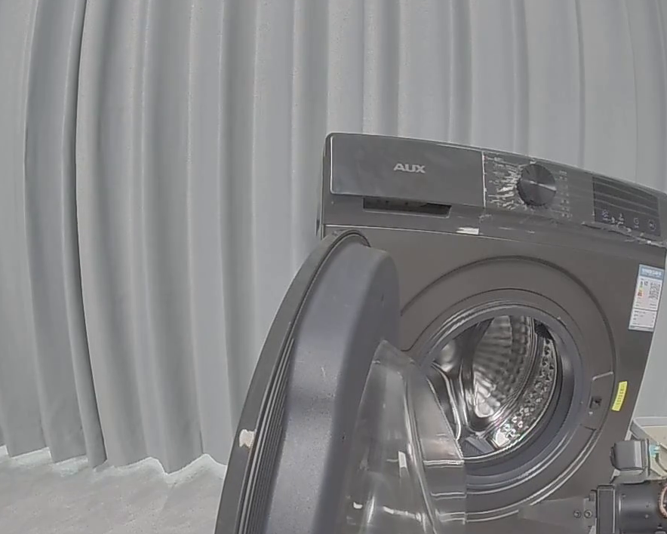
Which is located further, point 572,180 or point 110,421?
point 110,421

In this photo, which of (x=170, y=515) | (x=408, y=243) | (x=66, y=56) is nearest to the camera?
(x=408, y=243)

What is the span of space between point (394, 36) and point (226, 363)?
1.021 meters

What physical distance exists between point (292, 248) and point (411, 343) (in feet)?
1.836

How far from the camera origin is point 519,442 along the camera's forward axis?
0.649m

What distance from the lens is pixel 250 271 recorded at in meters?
1.081

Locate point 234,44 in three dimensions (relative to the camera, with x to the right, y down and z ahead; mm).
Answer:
(-249, -604, 1010)

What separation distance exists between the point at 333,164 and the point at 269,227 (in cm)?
55.5

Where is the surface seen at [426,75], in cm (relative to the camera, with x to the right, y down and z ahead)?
(25.6, -53.9, 108.3)

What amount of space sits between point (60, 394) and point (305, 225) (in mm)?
893

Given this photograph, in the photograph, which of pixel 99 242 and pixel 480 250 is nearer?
pixel 480 250

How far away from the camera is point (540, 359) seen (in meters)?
0.648

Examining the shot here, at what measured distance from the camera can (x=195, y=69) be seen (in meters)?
1.009

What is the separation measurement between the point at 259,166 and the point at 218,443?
0.809 m

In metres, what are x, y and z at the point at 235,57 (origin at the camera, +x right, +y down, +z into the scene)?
(-0.245, -0.568, 1.016)

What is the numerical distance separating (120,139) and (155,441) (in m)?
0.887

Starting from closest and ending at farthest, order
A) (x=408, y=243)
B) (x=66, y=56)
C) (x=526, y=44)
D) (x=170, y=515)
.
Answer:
1. (x=408, y=243)
2. (x=170, y=515)
3. (x=66, y=56)
4. (x=526, y=44)

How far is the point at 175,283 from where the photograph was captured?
1.046m

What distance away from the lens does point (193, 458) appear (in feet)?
3.524

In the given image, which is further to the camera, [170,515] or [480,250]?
[170,515]

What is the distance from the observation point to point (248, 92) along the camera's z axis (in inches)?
41.58

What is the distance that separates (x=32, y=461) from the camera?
0.980 meters

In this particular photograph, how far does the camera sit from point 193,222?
1.041m
